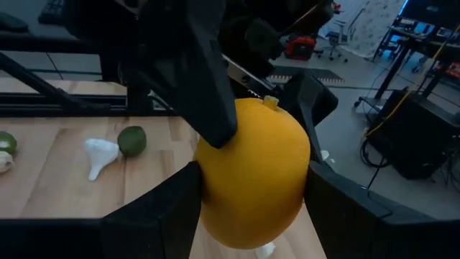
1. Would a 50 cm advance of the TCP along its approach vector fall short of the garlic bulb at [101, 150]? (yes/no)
no
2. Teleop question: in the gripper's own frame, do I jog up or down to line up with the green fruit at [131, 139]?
You'd move down.
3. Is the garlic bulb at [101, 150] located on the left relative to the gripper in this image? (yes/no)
yes
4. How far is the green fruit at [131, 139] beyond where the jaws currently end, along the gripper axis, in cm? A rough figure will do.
Estimated 32 cm.
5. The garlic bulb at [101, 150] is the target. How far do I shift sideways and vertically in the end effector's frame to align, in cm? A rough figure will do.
Shift 24 cm left and 12 cm down.
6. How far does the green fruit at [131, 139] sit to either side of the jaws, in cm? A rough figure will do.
Approximately 21 cm left.
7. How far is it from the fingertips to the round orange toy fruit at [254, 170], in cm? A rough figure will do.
Close to 2 cm.
